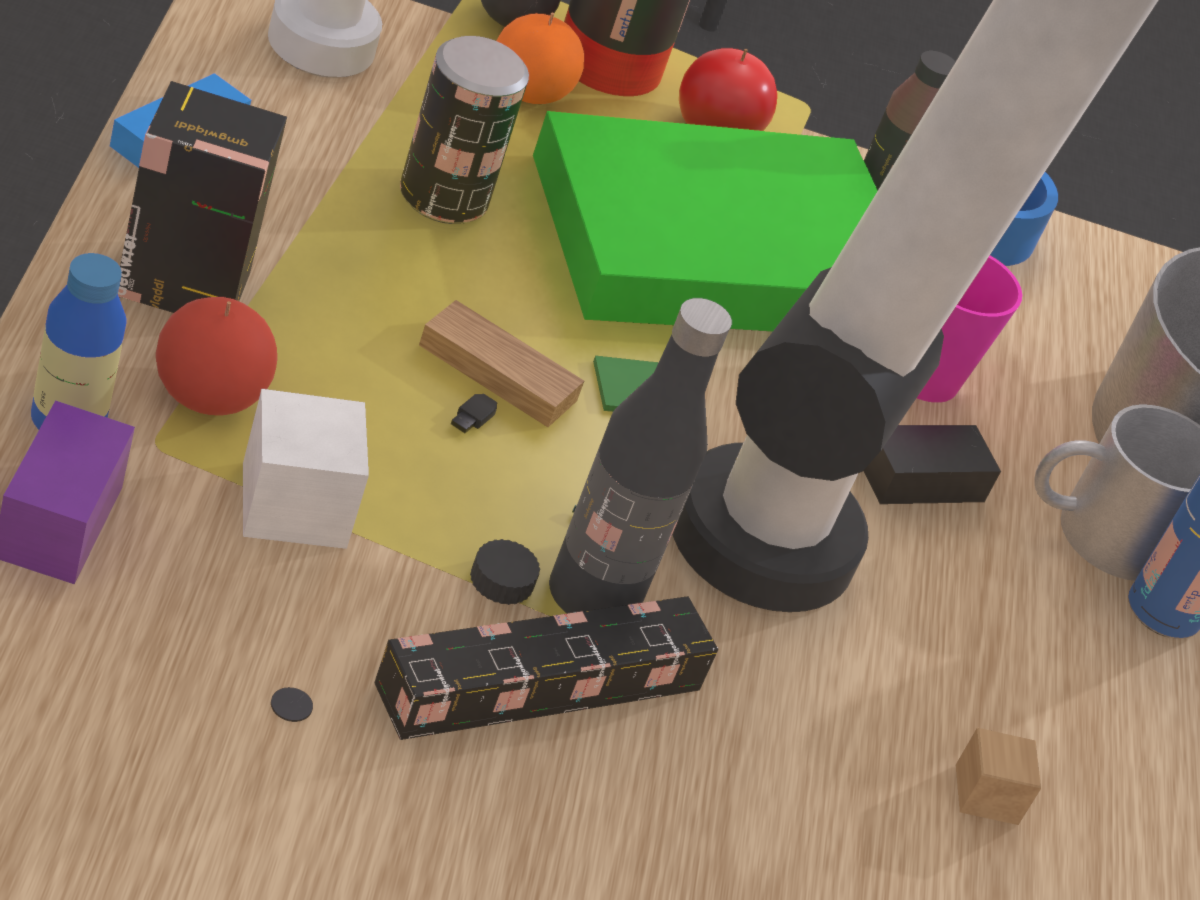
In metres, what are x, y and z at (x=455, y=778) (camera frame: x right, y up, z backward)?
(-0.082, -0.186, -1.419)

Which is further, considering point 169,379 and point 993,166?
point 169,379

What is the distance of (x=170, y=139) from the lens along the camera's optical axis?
1.547 meters

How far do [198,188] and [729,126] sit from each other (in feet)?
1.630

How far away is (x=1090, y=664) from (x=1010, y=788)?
175mm

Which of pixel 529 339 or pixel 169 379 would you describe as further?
pixel 529 339

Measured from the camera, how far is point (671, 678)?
1.497 meters

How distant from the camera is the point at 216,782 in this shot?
1.371m

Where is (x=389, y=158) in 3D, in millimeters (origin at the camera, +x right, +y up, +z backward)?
(-153, 212, -1820)

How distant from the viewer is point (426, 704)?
1.412m

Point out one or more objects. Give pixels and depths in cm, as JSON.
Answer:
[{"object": "coin", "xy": [291, 704], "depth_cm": 142.3}, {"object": "block", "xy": [501, 363], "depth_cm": 166.0}]

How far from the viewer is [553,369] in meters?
1.670

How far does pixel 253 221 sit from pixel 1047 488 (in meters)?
0.563

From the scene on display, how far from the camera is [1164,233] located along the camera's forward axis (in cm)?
351.8

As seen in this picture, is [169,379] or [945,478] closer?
[169,379]

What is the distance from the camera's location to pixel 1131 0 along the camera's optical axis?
4.239ft

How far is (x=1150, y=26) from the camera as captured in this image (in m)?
3.940

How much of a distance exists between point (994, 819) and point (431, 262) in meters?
0.555
